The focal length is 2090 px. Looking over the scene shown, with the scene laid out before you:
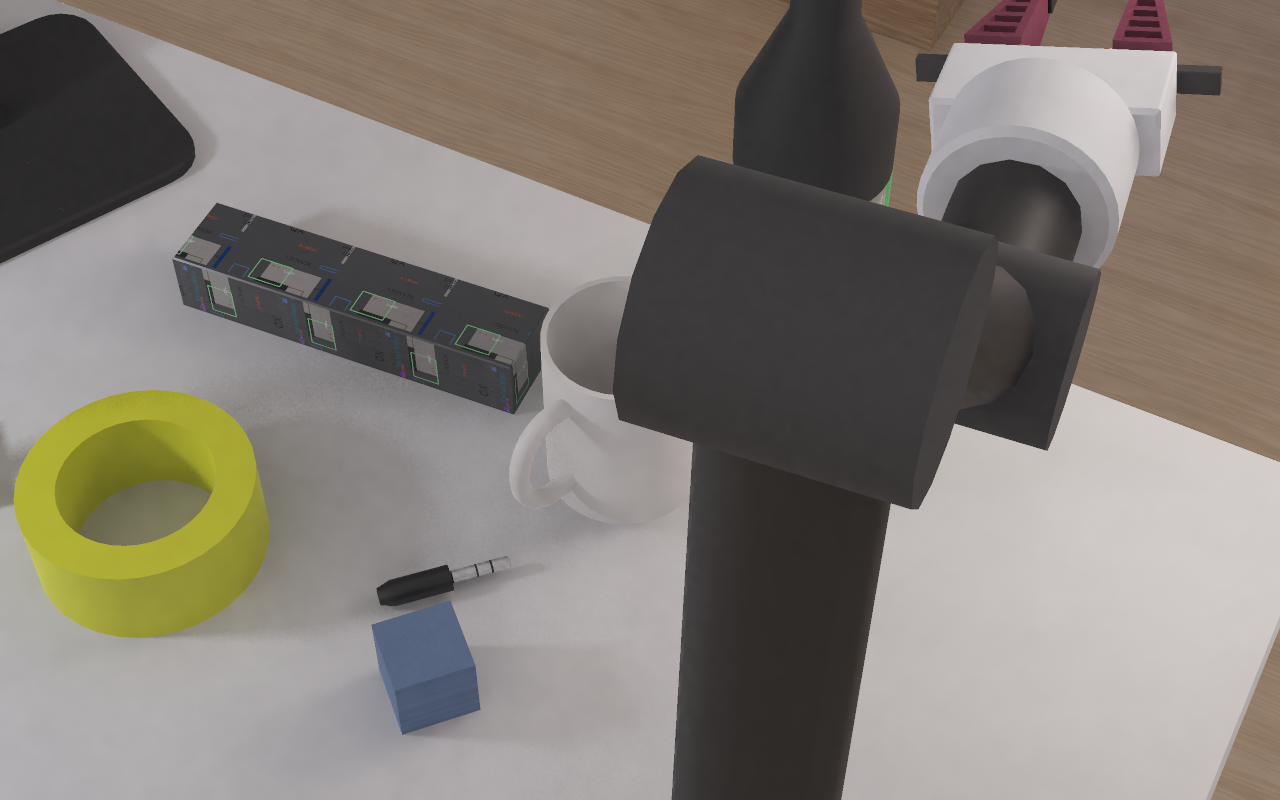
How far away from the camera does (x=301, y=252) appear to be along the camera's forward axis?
1.107 metres

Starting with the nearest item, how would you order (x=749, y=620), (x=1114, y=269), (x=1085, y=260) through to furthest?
(x=749, y=620) → (x=1085, y=260) → (x=1114, y=269)

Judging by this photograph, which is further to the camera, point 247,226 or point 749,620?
point 247,226

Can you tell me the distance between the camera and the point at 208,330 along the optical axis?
3.678ft

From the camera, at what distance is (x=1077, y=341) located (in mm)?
678

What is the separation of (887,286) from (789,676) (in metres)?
0.127

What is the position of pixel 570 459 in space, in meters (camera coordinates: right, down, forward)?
(-0.034, 0.029, 1.014)

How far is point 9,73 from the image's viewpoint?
48.81 inches

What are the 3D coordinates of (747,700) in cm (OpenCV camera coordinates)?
(2.7, 7.6, 52.9)

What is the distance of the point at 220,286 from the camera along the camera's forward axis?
110.5 centimetres

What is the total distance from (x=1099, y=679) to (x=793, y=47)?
0.327 metres

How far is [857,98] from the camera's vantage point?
0.929 meters

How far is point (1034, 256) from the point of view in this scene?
68.3 cm

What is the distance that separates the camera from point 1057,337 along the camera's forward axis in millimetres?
661

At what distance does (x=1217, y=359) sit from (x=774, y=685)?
183.1 cm

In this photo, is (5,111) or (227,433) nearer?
(227,433)

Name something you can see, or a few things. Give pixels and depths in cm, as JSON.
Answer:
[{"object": "box", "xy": [363, 306], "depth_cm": 108.2}, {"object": "mug", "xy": [588, 426], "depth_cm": 98.4}]
